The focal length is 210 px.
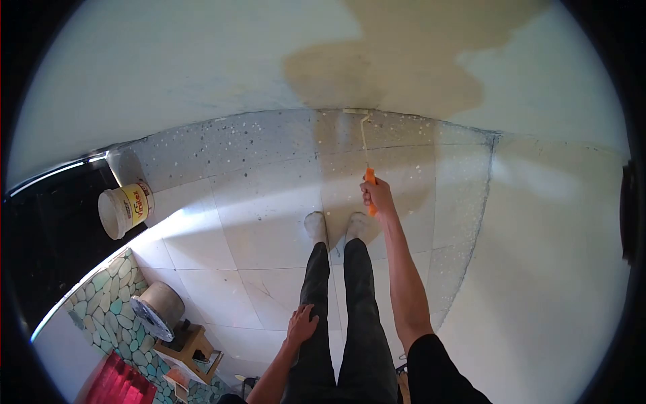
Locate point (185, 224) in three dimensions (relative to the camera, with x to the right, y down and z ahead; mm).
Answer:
(-874, 78, 1145)

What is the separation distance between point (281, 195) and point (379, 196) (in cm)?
63.8

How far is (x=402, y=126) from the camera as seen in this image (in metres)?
0.867

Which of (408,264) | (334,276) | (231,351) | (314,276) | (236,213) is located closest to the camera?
(408,264)

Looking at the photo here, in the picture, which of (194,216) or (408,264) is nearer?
(408,264)

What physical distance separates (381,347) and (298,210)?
752 mm

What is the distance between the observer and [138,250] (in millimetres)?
1230

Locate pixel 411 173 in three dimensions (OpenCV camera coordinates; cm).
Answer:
(46.5, -19.9, 95.9)

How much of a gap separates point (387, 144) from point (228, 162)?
79.9 centimetres

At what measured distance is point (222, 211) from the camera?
1088mm

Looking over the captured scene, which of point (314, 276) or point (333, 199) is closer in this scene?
point (314, 276)

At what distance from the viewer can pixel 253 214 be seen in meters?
1.073

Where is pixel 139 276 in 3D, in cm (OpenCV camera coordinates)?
(-164.7, 58.5, 129.2)

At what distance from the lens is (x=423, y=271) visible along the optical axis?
1.159 m

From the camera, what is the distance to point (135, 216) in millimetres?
918

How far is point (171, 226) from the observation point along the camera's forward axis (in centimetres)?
116.3

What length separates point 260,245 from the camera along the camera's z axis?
1128mm

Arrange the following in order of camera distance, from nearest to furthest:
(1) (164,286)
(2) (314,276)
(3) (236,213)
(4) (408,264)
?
(4) (408,264)
(2) (314,276)
(3) (236,213)
(1) (164,286)

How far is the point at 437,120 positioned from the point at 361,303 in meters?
0.914

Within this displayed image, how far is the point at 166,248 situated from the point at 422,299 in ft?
5.228

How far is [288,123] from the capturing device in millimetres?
906

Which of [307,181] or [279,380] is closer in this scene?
[279,380]

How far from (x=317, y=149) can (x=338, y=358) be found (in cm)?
86.6
